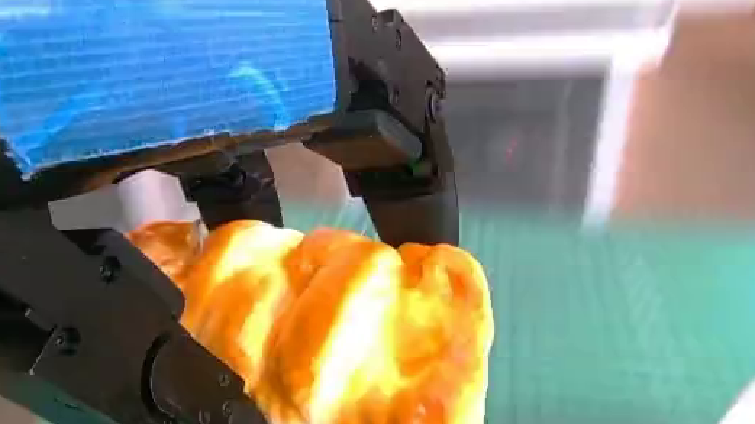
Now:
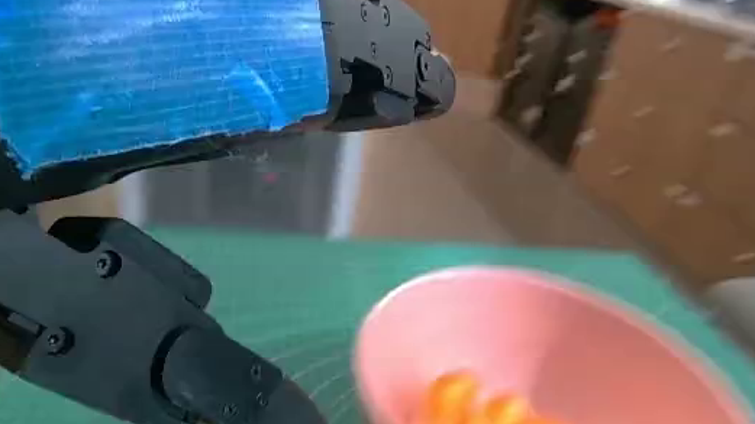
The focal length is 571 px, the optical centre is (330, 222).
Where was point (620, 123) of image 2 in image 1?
out of view
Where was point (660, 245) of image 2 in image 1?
out of view
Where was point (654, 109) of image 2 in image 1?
out of view
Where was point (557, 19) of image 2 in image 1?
out of view
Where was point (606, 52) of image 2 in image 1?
out of view
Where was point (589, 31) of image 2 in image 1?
out of view
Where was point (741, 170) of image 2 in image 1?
out of view
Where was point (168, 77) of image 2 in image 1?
on the gripper
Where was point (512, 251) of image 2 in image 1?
out of view
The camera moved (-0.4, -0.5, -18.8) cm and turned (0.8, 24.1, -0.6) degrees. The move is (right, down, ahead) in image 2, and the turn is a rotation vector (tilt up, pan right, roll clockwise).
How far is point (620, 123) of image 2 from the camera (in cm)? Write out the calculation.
In image 1: out of view, so can't triangulate
Depth by eye ≈ 212.1 cm
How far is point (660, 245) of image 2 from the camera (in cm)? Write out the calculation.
In image 1: out of view, so can't triangulate
Depth by eye ≈ 188.8 cm
